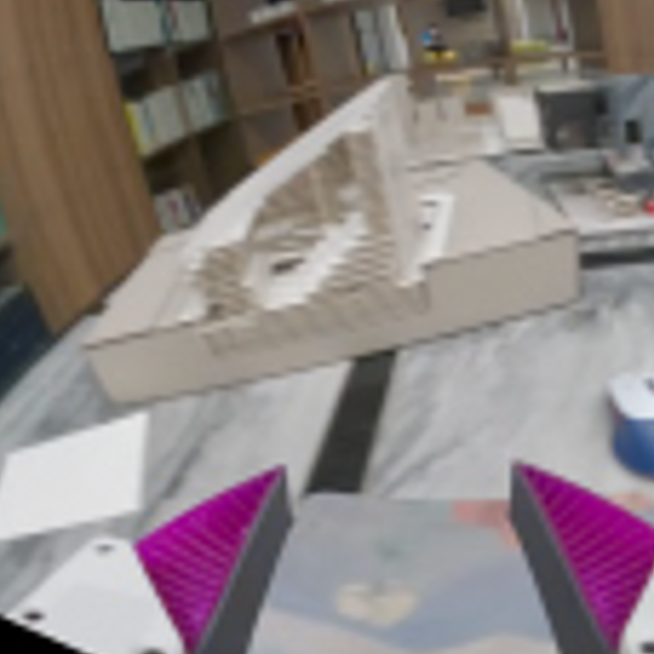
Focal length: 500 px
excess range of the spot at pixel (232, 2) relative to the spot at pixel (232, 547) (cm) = 251.2
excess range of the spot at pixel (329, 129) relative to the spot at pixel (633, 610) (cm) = 40.7
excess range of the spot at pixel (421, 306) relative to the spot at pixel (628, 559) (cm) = 40.4
